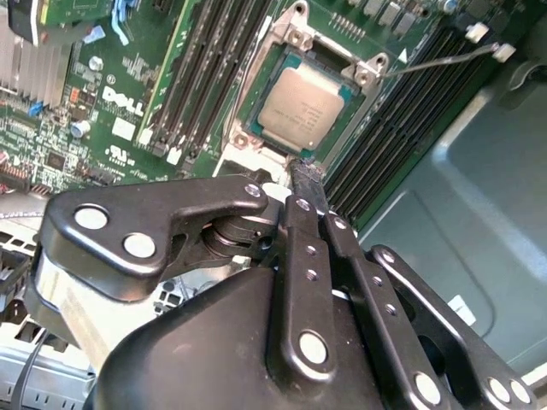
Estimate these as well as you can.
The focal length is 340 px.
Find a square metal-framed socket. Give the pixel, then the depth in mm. (295, 34), 187 millimeters
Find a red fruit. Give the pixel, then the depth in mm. red fruit not found
